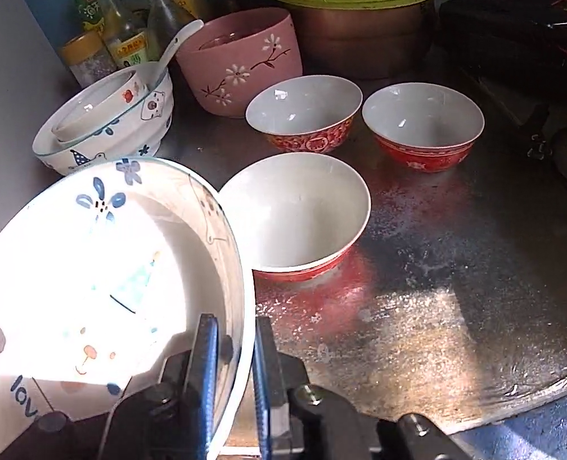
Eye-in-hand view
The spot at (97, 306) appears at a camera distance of fifteen centimetres.
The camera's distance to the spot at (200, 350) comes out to nine centimetres.
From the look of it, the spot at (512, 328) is eighteen centimetres from the camera.
